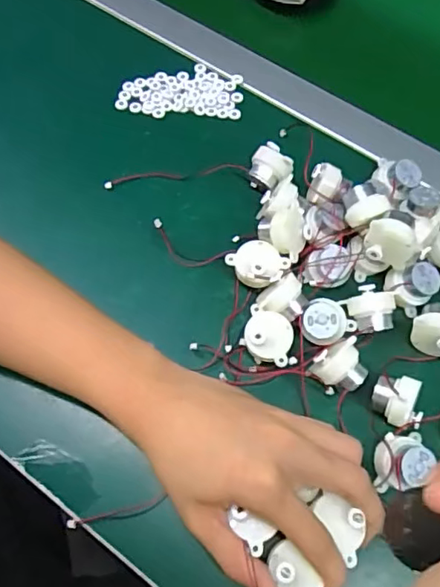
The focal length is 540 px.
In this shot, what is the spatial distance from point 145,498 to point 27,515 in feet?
0.61

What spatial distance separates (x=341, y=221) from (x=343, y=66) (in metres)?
0.24

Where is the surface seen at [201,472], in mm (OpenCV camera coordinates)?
(-11, 99, 309)

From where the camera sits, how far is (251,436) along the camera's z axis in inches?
12.28

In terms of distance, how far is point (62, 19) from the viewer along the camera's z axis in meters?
0.51

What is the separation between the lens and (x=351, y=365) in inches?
14.12

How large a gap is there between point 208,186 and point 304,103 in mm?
123

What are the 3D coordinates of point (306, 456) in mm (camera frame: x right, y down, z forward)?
(48, 90, 309)

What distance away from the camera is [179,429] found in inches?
12.42

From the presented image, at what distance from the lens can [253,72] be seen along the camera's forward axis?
48.3 centimetres

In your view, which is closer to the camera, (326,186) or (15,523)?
(326,186)

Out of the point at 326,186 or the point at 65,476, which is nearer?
the point at 65,476

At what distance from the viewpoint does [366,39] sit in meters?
0.53

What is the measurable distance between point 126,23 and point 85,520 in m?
0.43

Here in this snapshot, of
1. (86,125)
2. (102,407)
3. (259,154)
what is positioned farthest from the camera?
(86,125)

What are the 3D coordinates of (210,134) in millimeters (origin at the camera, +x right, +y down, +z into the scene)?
(-8, -137, 454)

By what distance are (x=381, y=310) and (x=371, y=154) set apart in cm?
15.2

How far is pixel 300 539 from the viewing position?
11.70 inches

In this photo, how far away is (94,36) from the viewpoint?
0.50m

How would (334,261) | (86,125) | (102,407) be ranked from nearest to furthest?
(102,407)
(334,261)
(86,125)

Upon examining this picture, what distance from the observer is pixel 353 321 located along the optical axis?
1.260 ft

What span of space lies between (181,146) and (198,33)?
0.439 ft

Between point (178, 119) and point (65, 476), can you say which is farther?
point (178, 119)
